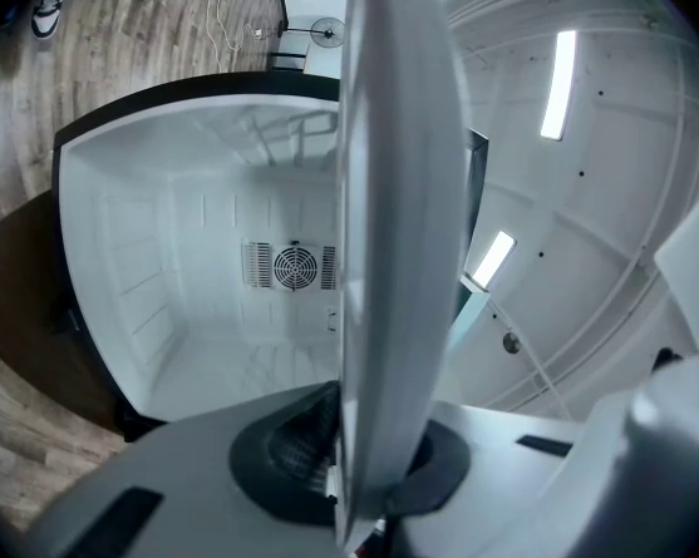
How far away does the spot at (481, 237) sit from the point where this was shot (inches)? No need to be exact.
105 in from the camera.

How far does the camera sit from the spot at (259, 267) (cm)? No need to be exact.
Depth: 34 cm.

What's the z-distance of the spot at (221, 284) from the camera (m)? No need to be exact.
It's 0.33 m away.

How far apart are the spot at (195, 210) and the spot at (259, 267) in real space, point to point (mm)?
That's roughly 161 mm.

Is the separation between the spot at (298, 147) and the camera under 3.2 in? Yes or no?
No.

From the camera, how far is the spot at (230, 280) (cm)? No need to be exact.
Looks like 33 cm.

